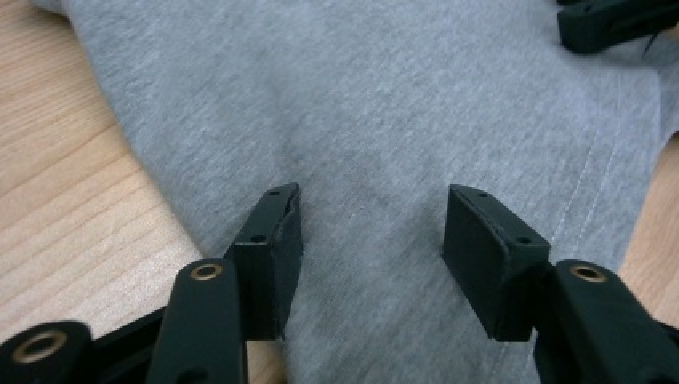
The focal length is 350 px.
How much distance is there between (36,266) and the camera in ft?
0.328

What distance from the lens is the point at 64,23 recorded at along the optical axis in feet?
0.472

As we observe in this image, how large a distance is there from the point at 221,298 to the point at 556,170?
11.3cm

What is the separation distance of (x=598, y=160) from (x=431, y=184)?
6.7 centimetres

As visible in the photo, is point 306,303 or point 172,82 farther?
point 172,82

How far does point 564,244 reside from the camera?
0.330 ft

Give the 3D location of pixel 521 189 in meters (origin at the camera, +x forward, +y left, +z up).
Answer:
(0.110, -0.058, 0.001)

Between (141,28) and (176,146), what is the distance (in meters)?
0.054

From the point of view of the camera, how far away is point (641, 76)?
6.23 inches

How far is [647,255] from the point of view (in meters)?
0.121

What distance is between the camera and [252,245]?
6.8 centimetres

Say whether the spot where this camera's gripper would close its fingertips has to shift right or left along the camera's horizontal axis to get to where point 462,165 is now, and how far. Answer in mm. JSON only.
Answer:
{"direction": "right", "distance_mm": 30}

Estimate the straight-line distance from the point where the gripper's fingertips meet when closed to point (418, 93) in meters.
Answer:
0.050

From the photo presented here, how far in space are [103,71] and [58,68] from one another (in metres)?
0.041

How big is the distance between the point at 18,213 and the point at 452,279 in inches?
5.14

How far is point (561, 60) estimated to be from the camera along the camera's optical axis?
0.521 ft

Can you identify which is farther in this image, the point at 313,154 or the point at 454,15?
the point at 454,15

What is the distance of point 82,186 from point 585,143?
0.575ft

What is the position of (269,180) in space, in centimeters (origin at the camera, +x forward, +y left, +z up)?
(9.9, 2.0, 0.4)

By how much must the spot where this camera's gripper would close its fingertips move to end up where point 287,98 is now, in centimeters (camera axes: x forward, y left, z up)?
(0.2, 2.7, 3.9)

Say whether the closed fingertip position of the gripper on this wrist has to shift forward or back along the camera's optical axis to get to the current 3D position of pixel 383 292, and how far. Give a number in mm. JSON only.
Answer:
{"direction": "back", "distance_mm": 26}

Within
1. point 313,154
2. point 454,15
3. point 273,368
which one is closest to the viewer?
point 273,368

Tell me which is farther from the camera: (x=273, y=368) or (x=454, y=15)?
(x=454, y=15)

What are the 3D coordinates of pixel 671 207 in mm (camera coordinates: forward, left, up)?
(136, -131, -6)

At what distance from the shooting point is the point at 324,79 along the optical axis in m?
0.123

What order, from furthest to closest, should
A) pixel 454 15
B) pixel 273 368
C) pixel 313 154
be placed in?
pixel 454 15
pixel 313 154
pixel 273 368

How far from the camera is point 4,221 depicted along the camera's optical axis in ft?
0.343
